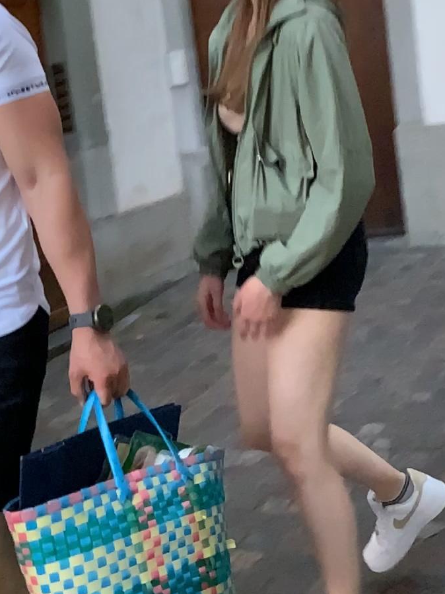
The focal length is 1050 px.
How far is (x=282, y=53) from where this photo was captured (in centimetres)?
195

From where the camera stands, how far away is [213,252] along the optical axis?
230 cm

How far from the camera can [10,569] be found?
6.27 feet

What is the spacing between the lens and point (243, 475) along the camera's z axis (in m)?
2.16

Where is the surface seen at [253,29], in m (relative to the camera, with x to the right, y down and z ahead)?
(0.06, -0.52, 2.03)

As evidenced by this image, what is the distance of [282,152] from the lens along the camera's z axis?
2.00m

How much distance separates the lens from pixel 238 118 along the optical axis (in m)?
2.11

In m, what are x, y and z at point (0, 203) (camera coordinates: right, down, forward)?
(-0.38, -0.16, 1.81)

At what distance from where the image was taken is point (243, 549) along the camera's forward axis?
7.91 ft

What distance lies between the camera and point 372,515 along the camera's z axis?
2595 millimetres

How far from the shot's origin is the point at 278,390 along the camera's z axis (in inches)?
83.6

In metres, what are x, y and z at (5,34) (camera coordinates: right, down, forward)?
(-0.37, -0.44, 1.77)
